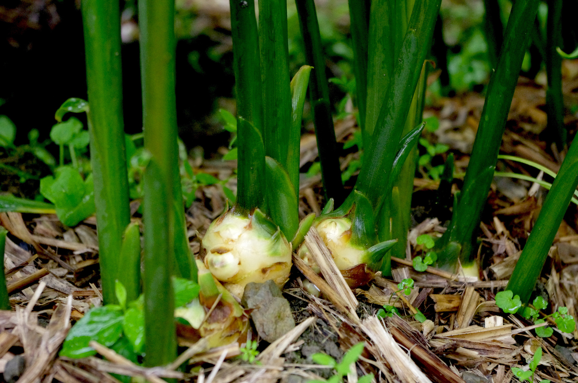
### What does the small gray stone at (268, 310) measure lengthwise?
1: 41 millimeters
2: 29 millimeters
2

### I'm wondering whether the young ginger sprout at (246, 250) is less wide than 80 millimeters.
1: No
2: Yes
2

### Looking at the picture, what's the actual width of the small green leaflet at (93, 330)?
16 millimeters.

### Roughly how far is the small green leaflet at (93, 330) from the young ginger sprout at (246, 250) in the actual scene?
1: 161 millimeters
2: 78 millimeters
2

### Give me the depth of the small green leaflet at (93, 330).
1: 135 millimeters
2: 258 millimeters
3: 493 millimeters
2

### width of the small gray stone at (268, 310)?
19 millimeters.

